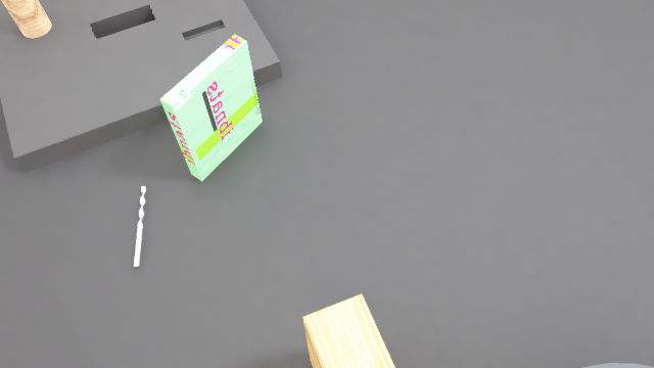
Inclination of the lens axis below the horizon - 58°
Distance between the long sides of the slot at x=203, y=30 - 0.3in
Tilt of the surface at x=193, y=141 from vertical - 0°
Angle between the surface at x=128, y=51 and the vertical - 90°
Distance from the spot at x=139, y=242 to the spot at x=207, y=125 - 3.1in
